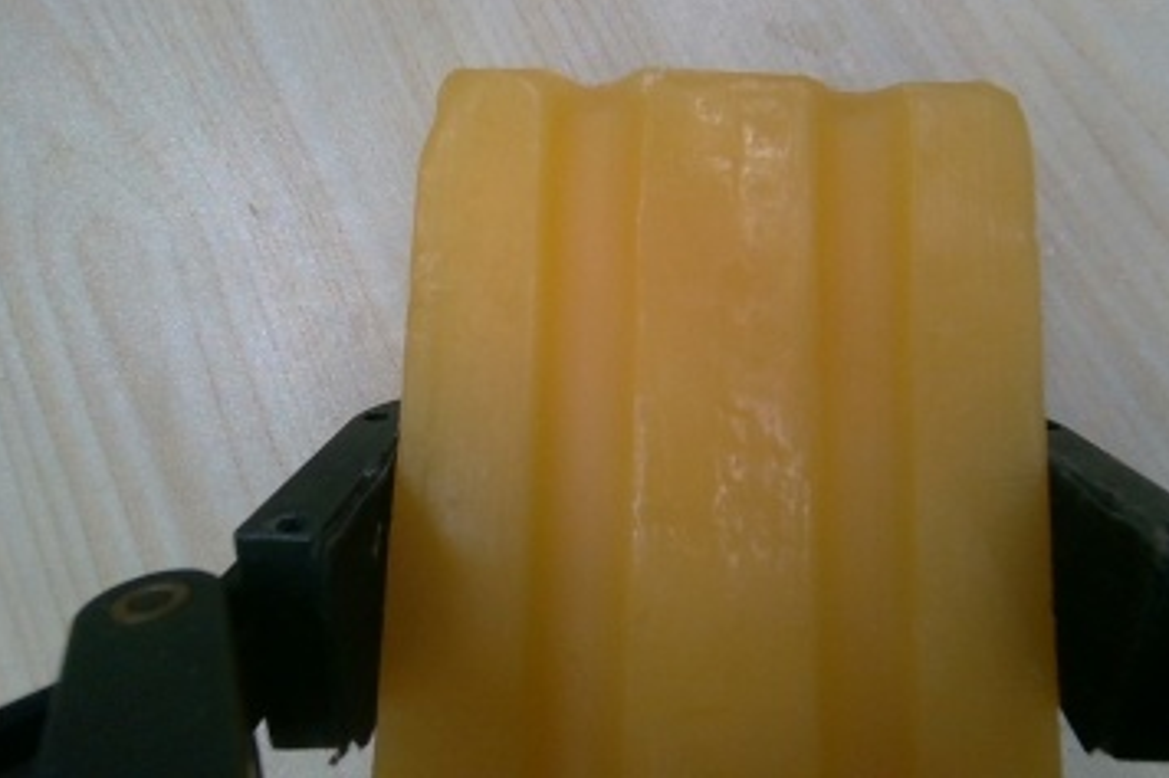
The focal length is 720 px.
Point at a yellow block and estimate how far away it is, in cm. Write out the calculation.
Pixel: (720, 572)
Edge pixels: (405, 425), (1042, 425)
Span in the image = 1042 − 405 = 637 px
Physical span ≈ 6.3 cm
Distance = focal length × physical span ÷ span in the image = 720 × 6.3 ÷ 637 = 7.1 cm
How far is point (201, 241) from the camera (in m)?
0.112
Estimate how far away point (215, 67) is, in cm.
11.5
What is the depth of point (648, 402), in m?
0.069
